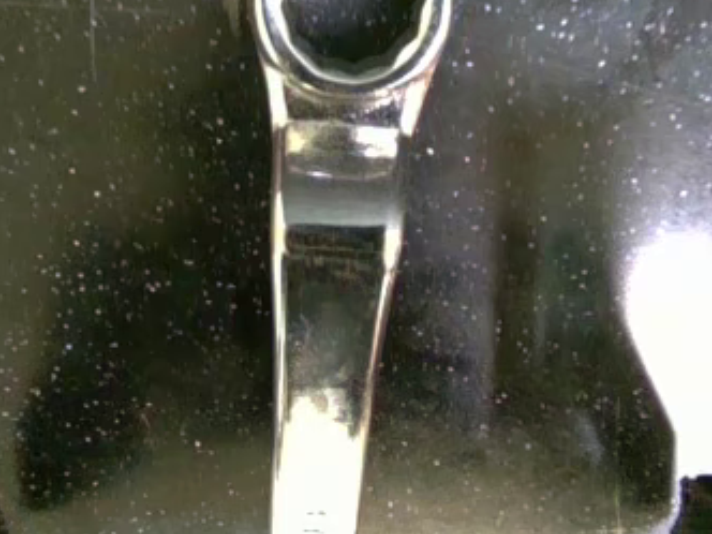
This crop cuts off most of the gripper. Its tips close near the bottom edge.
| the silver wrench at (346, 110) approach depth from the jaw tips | 15 mm |
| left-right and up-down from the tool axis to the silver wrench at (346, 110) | right 1 mm / up 54 mm |
